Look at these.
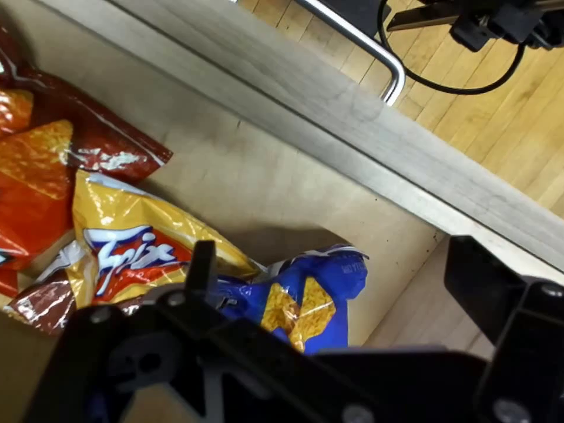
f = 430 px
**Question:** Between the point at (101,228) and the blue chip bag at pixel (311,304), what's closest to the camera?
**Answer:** point at (101,228)

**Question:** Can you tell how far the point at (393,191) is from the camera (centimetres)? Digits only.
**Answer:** 19.1

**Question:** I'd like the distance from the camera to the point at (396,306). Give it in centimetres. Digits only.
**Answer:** 32.3

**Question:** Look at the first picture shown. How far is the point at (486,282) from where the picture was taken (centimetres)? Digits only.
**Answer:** 13.9

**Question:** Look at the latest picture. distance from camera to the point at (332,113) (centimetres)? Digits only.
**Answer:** 16.5

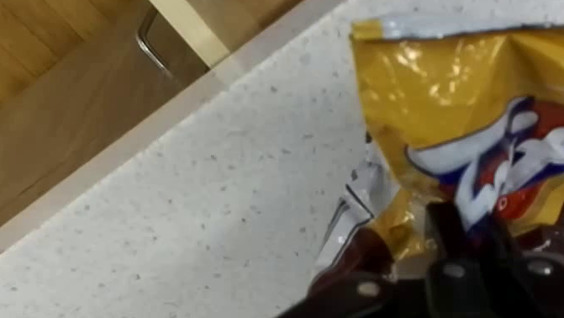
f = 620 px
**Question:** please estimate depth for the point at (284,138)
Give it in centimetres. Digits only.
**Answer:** 24.0

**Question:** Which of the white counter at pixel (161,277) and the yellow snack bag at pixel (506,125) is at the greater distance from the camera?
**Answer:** white counter

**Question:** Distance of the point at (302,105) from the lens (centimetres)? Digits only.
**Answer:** 23.3

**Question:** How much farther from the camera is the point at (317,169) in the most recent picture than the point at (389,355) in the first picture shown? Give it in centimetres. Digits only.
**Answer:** 14.8

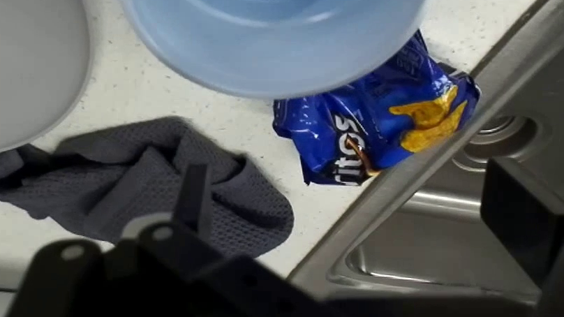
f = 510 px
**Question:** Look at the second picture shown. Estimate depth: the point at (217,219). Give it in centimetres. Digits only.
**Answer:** 25.9

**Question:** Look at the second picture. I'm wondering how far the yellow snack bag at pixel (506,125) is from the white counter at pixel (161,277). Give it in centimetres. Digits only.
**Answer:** 18.2

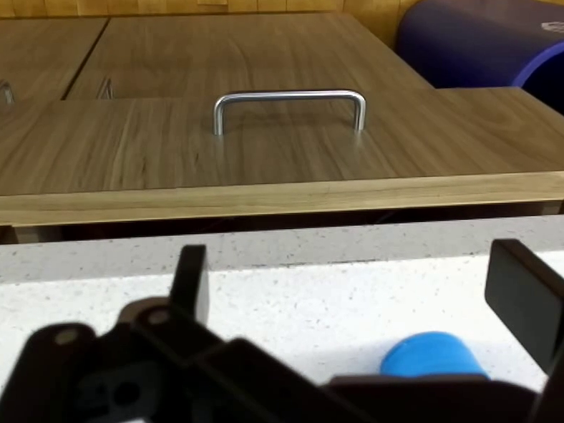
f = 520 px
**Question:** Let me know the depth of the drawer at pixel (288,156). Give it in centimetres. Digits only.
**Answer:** 34.6

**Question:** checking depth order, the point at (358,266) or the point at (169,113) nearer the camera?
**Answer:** point at (358,266)

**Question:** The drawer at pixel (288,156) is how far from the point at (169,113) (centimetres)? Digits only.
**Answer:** 11.6

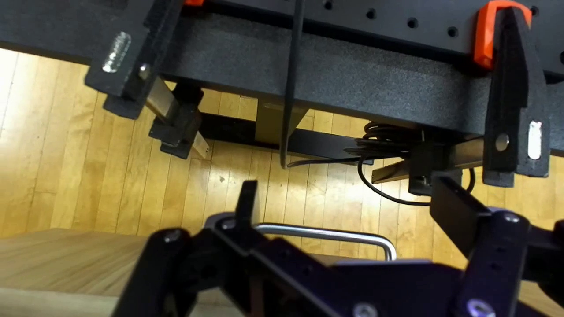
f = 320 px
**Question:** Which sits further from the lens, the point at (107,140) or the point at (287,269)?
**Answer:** point at (107,140)

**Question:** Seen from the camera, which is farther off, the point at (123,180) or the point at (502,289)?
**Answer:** point at (123,180)

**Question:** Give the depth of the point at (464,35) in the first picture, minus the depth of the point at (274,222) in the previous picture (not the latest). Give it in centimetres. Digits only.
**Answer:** -5.5

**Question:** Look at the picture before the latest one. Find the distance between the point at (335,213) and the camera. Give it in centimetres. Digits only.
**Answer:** 33.6

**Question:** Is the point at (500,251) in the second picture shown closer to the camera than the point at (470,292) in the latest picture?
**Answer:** Nope

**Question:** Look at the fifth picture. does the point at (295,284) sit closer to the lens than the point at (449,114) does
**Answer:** Yep

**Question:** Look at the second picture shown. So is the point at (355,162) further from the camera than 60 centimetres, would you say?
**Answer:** Nope

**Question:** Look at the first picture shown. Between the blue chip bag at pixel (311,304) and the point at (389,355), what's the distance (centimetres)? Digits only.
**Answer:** 16.2

